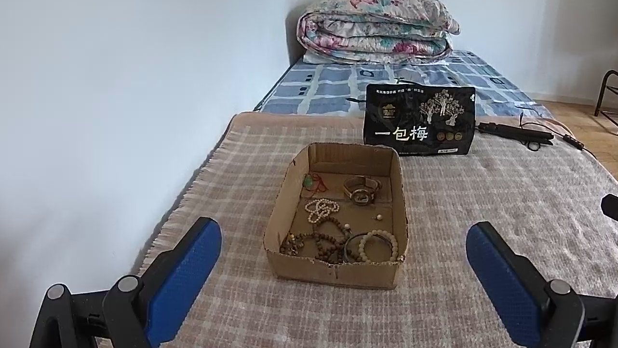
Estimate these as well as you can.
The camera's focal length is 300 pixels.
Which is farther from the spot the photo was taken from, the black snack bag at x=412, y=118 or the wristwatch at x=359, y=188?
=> The black snack bag.
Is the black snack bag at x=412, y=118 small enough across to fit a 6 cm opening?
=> No.
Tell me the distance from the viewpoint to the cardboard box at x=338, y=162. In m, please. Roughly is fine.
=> 0.55 m.
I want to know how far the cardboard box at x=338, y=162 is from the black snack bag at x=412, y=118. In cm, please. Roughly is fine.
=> 18 cm.
